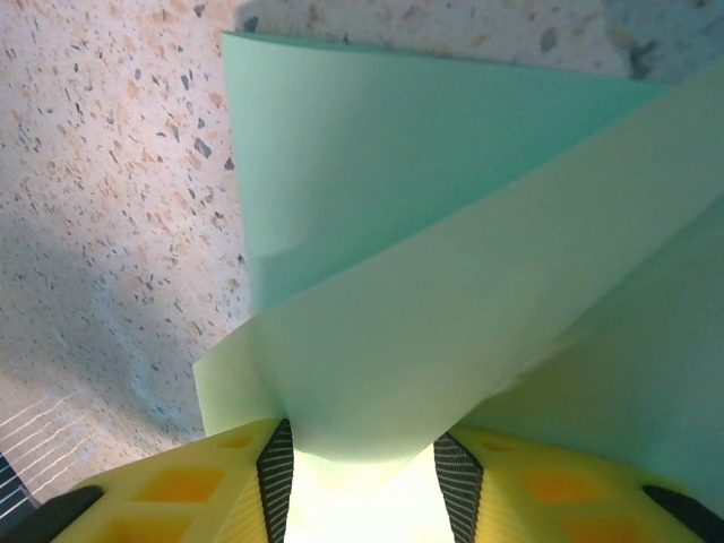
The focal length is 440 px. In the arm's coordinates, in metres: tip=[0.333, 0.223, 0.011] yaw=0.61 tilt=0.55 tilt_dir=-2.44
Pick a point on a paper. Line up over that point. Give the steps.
Paper: pixel (376, 356)
Where the gripper would land: (370, 440)
Gap right in the picture ≈ 0.001 m
Gap up in the picture ≈ 0.022 m
Picture right, in the arm's axes = (cos(yaw), sin(yaw)) = (cos(0.61), sin(0.61)) = (0.820, 0.573)
Picture up, in the arm's axes = (-sin(yaw), cos(yaw)) = (-0.573, 0.820)
Move = gap right × picture right + gap up × picture up = 0.001 × (0.820, 0.573) + 0.022 × (-0.573, 0.820) = (-0.012, 0.019) m
Target = tip + move = (0.333, 0.223) + (-0.012, 0.019) = (0.321, 0.242) m
Distance to move = √((-0.012)² + 0.019²) = 0.022 m
Lined up to begin with (within 0.02 m)? 0.022 ≥ 0.02, so no
